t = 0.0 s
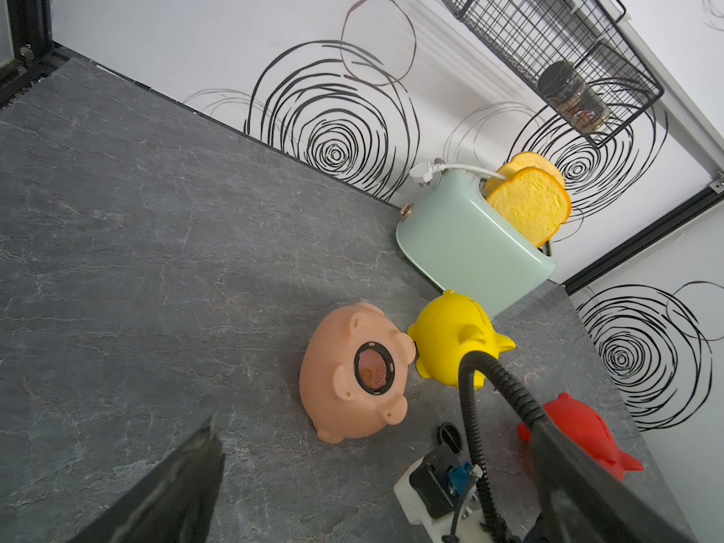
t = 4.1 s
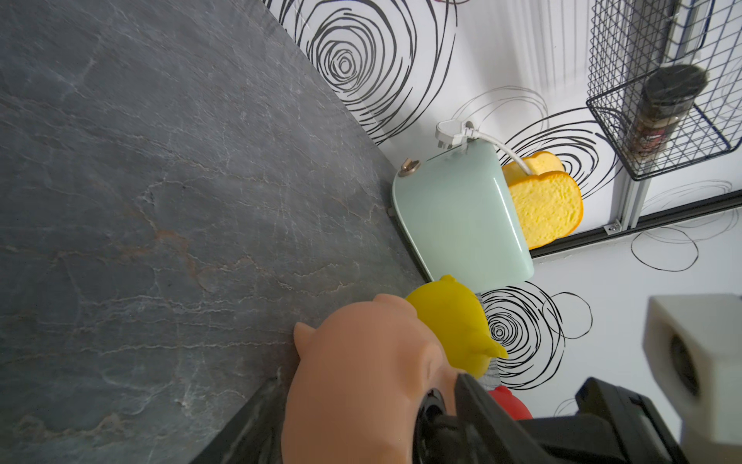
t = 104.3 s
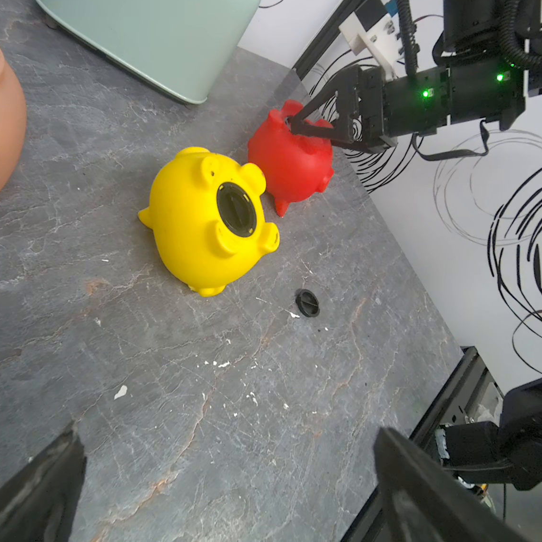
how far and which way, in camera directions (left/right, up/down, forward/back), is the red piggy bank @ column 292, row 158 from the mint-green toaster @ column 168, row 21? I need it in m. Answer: right 0.148 m, down 0.127 m and forward 0.050 m
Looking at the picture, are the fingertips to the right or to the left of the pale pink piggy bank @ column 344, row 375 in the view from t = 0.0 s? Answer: right
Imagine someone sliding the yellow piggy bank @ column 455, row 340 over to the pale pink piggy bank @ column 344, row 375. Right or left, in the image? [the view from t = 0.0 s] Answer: left
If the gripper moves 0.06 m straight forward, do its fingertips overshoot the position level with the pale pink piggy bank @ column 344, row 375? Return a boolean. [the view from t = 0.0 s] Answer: false
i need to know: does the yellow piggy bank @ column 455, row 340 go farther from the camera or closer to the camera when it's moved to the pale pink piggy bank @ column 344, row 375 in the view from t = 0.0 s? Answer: closer
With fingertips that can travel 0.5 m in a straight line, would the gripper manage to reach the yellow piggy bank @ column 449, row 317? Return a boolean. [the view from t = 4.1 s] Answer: true
